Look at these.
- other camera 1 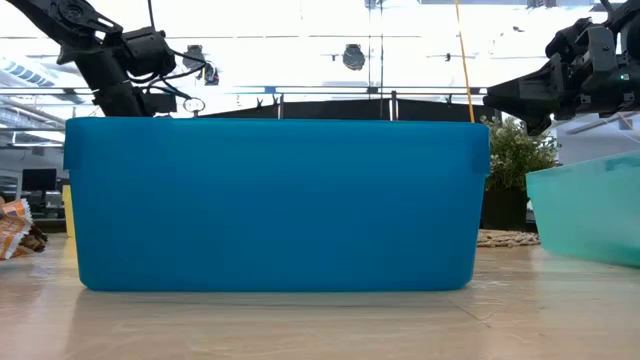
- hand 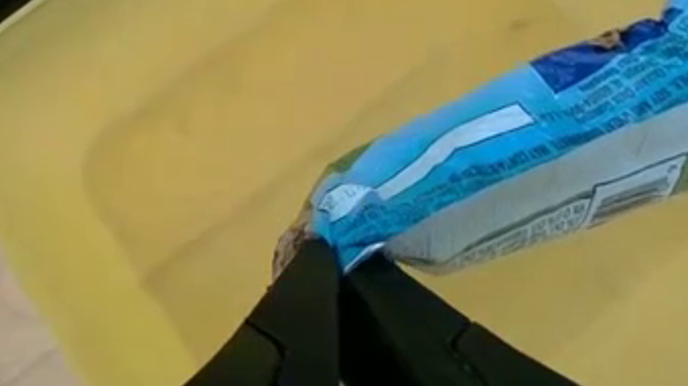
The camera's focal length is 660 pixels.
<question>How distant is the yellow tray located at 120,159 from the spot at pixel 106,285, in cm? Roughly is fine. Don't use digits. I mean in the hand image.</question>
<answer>Four centimetres.</answer>
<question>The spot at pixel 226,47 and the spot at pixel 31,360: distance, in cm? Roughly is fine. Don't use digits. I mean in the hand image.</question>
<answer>Thirteen centimetres.</answer>
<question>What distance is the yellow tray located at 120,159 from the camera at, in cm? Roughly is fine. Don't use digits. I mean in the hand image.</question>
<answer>Twenty-two centimetres.</answer>
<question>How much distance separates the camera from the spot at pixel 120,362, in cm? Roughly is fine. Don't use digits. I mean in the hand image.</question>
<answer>Twenty-one centimetres.</answer>
